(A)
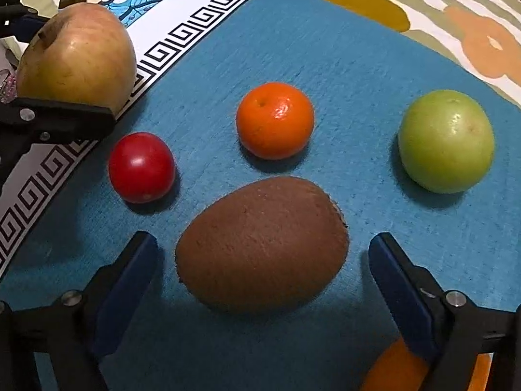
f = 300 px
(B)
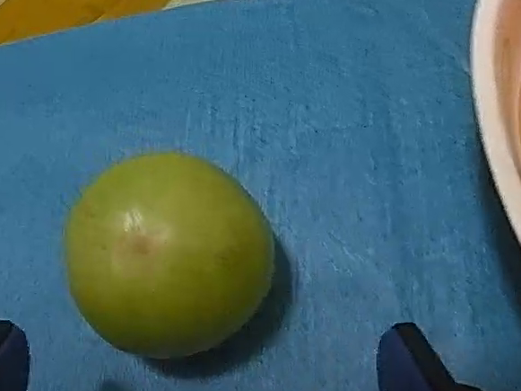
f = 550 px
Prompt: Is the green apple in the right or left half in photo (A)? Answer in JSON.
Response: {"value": "right"}

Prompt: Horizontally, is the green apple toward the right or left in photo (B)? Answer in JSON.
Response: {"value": "left"}

